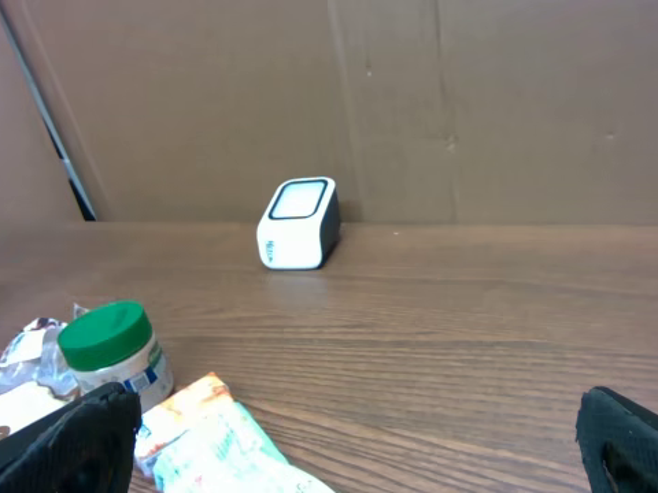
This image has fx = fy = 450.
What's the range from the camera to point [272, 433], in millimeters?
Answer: 345 millimeters
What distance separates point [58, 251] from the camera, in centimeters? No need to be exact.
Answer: 86 centimeters
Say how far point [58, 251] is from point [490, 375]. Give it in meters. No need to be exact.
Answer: 0.82 meters
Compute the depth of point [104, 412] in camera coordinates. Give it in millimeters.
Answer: 85 millimeters
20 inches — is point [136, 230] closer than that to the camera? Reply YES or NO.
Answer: NO
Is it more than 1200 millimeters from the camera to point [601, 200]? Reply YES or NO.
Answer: NO
